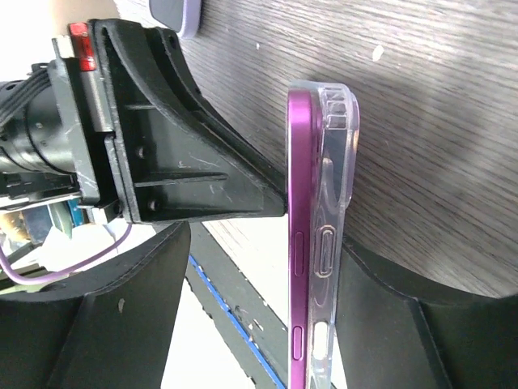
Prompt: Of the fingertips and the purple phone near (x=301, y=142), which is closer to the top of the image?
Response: the purple phone near (x=301, y=142)

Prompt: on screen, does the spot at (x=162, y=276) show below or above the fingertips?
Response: below

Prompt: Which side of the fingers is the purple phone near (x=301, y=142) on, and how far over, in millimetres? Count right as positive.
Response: 16

